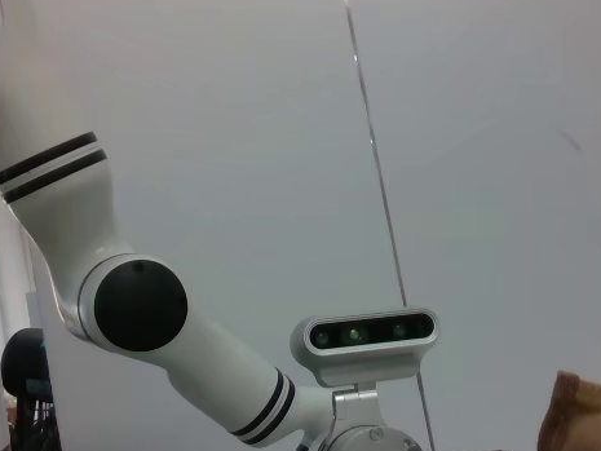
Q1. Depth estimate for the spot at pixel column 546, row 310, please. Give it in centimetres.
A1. 93.1

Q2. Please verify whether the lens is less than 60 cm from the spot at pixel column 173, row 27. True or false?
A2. False.

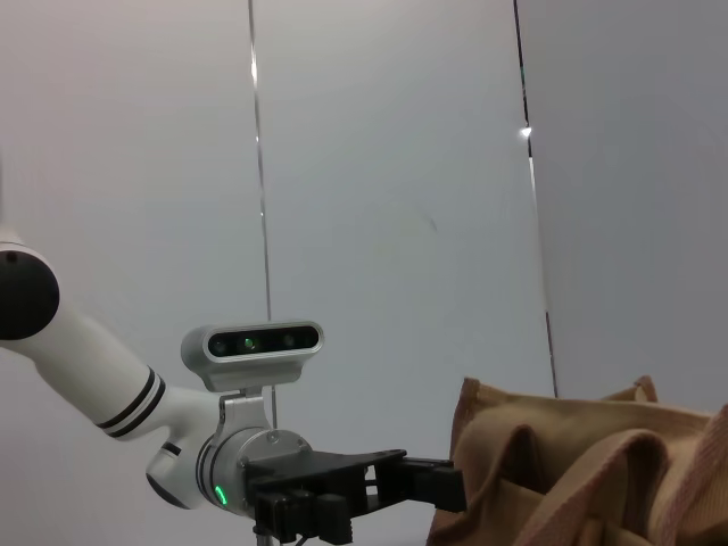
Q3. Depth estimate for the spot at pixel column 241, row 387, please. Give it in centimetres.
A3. 50.8

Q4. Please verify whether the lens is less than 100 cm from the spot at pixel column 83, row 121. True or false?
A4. True.

